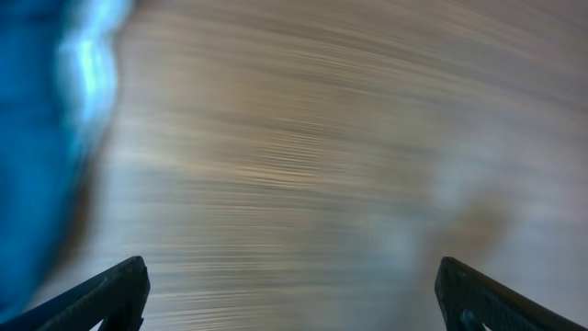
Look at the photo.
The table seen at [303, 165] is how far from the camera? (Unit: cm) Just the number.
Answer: 27
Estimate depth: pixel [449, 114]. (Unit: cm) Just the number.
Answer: 34
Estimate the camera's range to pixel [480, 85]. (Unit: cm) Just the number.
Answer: 36
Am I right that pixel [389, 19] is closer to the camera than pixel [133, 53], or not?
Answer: no
